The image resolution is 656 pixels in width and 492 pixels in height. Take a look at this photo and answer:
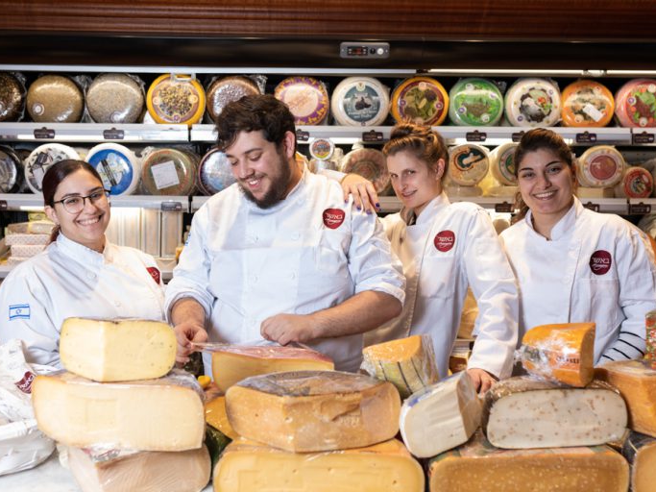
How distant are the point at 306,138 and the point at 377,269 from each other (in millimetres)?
1842

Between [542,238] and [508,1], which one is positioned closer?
[542,238]

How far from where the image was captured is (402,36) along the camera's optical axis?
3476 mm

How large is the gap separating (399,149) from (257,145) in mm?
679

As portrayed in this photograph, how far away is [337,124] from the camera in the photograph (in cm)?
374

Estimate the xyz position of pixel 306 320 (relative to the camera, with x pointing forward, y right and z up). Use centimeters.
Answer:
(165, -5, -19)

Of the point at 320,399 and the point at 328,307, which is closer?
the point at 320,399

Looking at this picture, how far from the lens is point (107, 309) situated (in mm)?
2083

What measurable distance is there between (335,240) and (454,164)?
1929 mm

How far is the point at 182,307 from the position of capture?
1859 millimetres

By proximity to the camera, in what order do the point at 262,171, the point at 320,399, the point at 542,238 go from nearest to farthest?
the point at 320,399 → the point at 262,171 → the point at 542,238

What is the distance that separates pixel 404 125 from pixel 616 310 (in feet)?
3.06

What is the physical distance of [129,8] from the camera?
132 inches

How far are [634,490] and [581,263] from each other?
1.10 meters

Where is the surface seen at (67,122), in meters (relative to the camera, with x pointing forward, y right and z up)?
(3.59, -1.42, 0.68)

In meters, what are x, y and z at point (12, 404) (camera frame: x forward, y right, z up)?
(1.37, -0.66, -0.33)

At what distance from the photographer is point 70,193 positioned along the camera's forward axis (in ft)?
6.90

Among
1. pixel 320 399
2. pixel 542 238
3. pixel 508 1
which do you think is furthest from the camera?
pixel 508 1

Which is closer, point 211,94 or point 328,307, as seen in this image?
point 328,307

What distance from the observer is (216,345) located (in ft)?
4.89

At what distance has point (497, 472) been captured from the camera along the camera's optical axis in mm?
1087

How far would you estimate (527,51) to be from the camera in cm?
356

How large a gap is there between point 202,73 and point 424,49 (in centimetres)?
125
